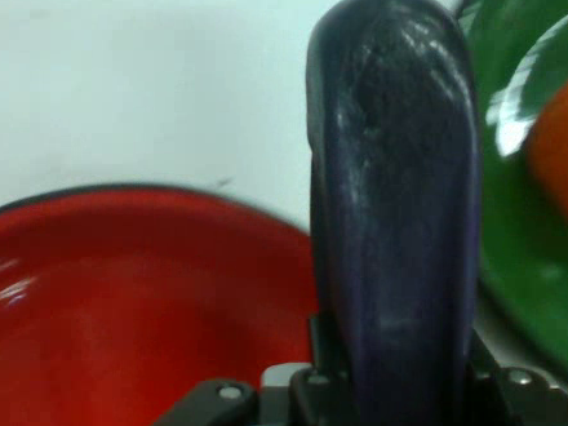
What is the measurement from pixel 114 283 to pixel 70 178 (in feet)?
0.168

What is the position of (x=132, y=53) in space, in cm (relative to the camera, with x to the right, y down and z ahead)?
(-6.3, -6.6, 32.3)

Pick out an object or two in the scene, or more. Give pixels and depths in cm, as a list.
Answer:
- green plate [541,293]: 29.6 cm
- red plate [38,345]: 28.6 cm
- eggplant [393,229]: 15.1 cm

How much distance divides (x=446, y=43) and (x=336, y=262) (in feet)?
0.153

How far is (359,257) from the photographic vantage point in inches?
5.95

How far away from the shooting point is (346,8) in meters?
0.152

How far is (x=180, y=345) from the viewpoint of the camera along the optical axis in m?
0.287

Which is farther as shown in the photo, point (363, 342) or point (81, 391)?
point (81, 391)

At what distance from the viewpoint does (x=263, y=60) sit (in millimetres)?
324

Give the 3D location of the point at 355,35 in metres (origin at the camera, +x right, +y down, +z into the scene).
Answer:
(0.013, -0.033, 0.148)

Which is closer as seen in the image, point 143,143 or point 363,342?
point 363,342

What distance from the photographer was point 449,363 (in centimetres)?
15.4

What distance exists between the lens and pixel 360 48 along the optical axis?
147 millimetres

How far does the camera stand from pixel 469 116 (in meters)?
0.150

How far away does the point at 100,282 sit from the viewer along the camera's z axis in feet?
0.938

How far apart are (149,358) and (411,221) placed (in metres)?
0.164

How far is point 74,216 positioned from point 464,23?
162mm

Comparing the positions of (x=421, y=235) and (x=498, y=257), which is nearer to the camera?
(x=421, y=235)
